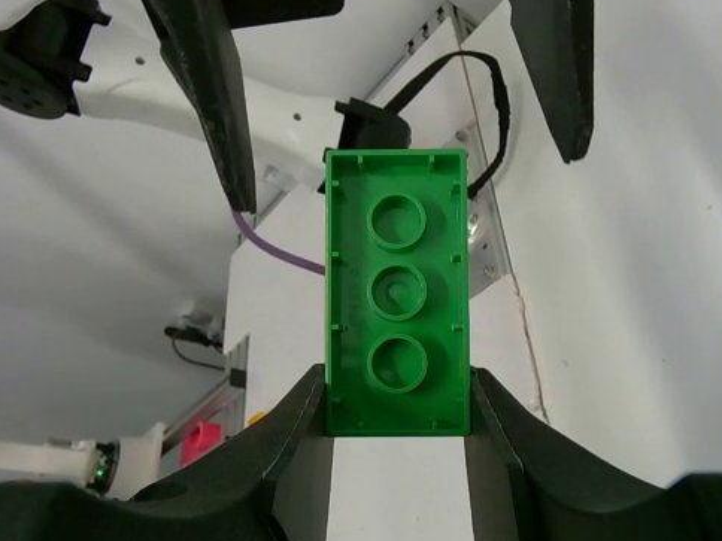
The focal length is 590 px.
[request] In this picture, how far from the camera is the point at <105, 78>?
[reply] 44.1 cm
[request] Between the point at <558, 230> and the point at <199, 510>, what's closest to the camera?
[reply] The point at <199, 510>
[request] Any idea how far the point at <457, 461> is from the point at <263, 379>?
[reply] 42.4 cm
